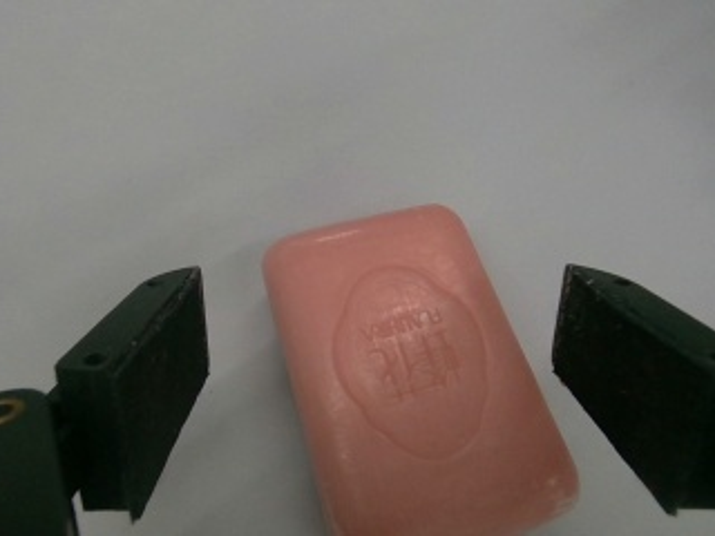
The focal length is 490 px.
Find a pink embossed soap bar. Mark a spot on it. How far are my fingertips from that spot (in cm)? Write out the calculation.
Where the fingertips would meet: pixel (372, 300), depth ≈ 11.4 cm
Pink embossed soap bar: pixel (441, 458), depth ≈ 9.8 cm
Ahead = object depth − fingertip depth = 9.8 − 11.4 = -1.6 cm
Right of the fingertips ≈ 1.3 cm
Down from the fingertips ≈ 3.1 cm
Straight-line distance = √(ahead² + right² + down²) = √((-1.6)² + 1.3² + 3.1²) = 3.7 cm
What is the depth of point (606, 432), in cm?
8.9
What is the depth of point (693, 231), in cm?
15.3
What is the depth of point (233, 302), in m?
0.140
